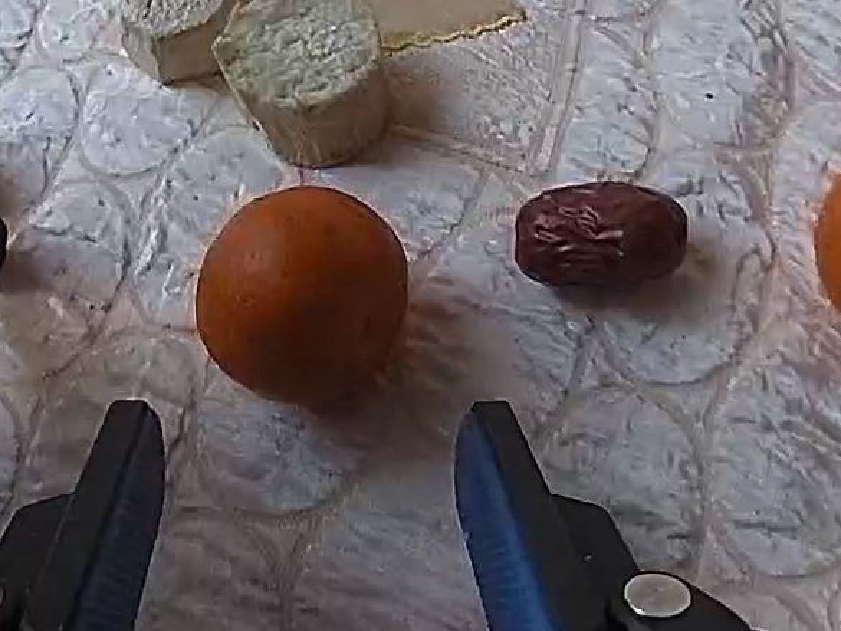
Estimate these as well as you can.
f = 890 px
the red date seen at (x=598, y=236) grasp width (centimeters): 2
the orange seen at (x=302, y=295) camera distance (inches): 5
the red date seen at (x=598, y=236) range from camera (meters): 0.14
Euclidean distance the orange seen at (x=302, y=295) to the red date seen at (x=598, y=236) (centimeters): 5
